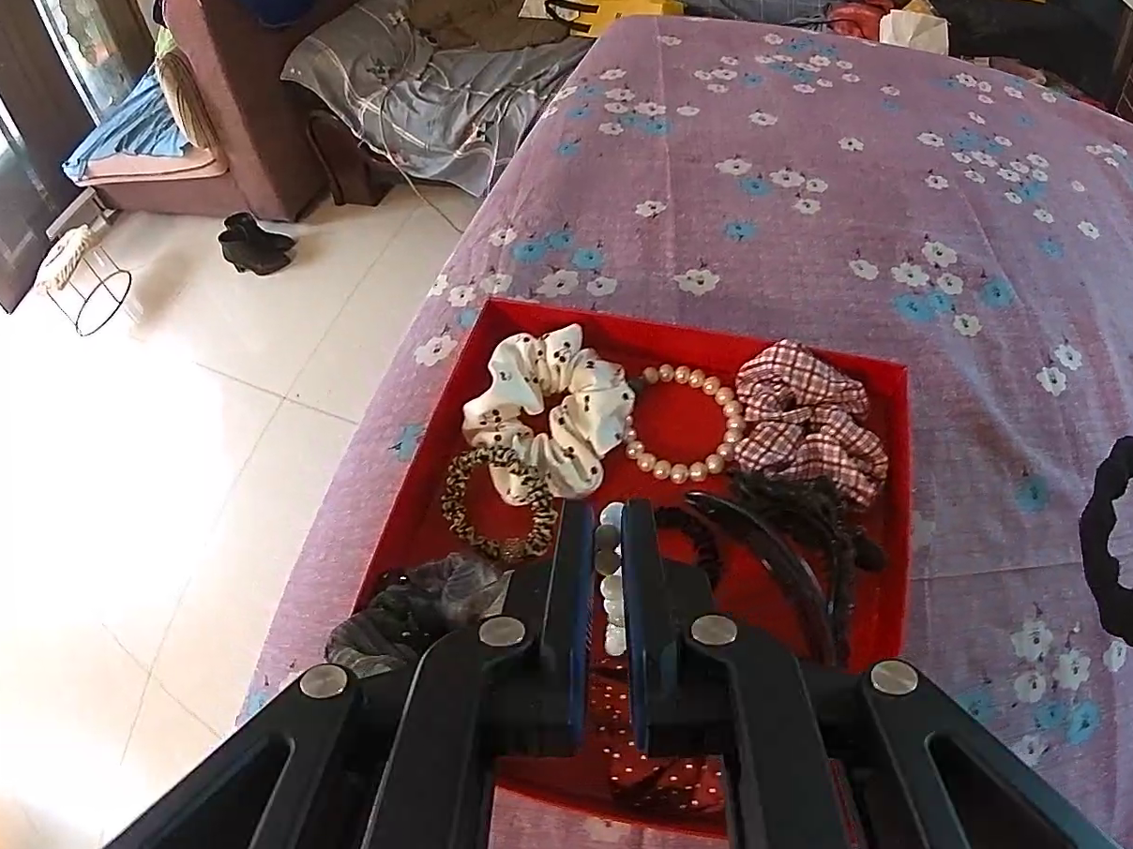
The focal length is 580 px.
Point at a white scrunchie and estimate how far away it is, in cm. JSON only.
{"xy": [531, 369], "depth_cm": 29.1}
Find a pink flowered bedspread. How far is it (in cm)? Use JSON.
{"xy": [969, 225], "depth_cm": 38.5}
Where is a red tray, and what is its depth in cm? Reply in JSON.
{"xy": [677, 420], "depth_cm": 30.3}
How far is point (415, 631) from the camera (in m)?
0.21
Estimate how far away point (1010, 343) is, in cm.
32.1
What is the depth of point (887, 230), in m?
0.38
